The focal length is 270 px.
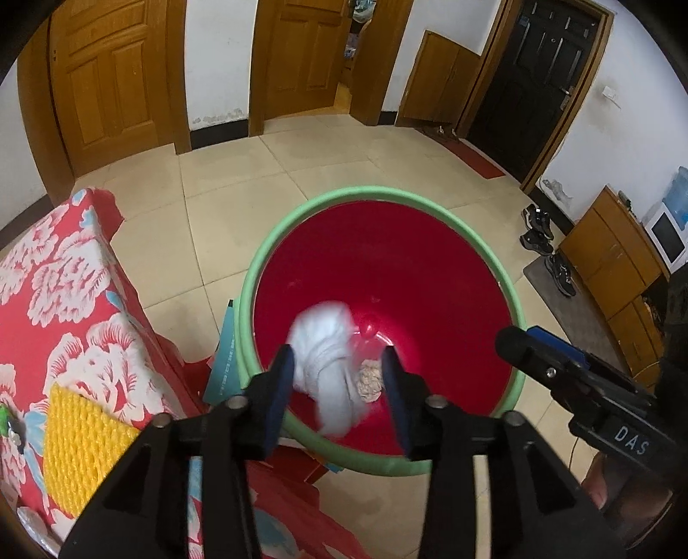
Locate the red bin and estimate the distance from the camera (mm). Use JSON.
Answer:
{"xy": [429, 275], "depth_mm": 313}

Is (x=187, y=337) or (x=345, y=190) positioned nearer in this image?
(x=345, y=190)

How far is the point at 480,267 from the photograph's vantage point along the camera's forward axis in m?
0.244

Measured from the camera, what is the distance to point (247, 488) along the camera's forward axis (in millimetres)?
53

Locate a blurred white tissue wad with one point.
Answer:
[327,357]

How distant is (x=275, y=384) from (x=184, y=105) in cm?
152.9

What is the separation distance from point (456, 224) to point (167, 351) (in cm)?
35.2

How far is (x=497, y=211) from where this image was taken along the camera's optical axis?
138.6 cm

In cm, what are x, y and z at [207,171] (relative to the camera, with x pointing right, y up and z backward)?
(-66.3, 55.7, -110.4)

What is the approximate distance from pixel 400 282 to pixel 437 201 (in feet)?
3.616

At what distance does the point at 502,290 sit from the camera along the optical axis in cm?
22.2

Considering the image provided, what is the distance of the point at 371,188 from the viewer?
0.246 metres

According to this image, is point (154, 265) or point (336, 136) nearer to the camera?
point (154, 265)

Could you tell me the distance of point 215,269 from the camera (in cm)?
81.1

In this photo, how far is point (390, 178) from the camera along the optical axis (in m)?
1.313

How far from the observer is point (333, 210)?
0.806 ft

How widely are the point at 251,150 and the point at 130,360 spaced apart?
1436 mm

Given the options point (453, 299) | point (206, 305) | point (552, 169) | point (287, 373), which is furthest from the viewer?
point (552, 169)

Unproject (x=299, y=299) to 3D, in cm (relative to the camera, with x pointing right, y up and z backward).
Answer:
(-5.1, -1.9, -31.7)
